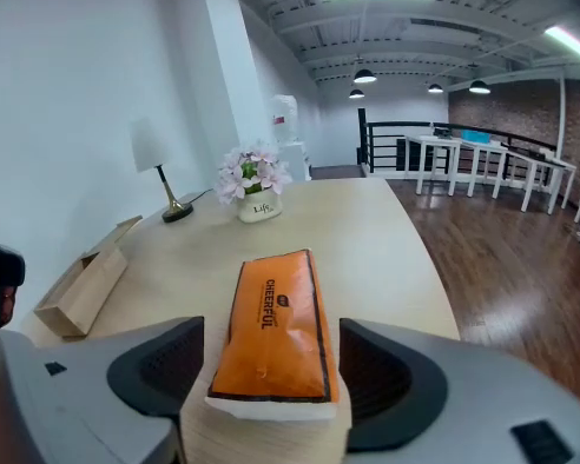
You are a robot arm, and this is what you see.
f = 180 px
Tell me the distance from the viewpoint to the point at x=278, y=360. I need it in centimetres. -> 10.4 centimetres
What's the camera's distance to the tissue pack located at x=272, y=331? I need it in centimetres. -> 12.2 centimetres
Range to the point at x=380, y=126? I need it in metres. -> 2.609 metres
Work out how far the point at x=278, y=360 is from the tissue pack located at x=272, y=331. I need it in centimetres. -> 2.3 centimetres
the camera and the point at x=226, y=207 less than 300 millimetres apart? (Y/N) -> N
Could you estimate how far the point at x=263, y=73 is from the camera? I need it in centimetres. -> 188.3 centimetres
